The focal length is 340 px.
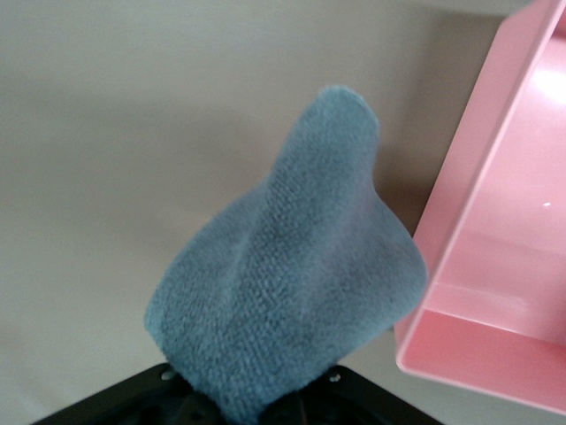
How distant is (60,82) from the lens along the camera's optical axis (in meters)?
0.352

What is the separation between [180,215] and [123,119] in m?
0.119

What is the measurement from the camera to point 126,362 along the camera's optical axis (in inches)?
18.91

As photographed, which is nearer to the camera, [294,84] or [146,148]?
[294,84]

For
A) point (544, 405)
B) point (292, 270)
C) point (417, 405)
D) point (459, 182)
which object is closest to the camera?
point (292, 270)

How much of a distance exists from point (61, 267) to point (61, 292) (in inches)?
1.55

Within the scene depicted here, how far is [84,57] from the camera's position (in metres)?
0.341

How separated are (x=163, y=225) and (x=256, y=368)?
0.295 metres

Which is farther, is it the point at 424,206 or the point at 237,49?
the point at 424,206

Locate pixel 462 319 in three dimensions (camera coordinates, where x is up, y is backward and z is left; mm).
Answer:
(-123, -397, -208)

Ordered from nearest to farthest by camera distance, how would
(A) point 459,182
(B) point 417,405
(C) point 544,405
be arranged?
(A) point 459,182 < (C) point 544,405 < (B) point 417,405

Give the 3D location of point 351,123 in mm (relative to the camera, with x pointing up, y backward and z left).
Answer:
(51, -194, -38)

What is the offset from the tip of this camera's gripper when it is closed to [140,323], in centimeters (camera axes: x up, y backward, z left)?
(-8.6, -29.0, 18.3)

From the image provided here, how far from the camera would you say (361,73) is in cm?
32.0

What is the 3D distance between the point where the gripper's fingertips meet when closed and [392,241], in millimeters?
92

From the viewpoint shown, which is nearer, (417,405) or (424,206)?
(424,206)

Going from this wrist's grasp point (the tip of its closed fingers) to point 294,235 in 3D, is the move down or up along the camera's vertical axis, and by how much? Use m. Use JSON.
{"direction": "up", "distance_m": 0.049}

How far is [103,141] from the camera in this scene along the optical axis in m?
0.369

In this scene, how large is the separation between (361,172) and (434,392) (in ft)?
1.264

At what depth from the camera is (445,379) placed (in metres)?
0.311

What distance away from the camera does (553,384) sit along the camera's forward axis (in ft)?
1.101

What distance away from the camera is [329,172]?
0.183 metres

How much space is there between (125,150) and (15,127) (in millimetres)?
127

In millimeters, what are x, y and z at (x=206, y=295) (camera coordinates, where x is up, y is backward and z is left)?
(-37, -155, 36)

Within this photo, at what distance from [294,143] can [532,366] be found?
360 mm

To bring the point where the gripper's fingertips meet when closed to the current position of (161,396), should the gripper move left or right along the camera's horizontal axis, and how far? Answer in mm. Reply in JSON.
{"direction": "left", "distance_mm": 27}

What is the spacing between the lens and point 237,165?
363mm
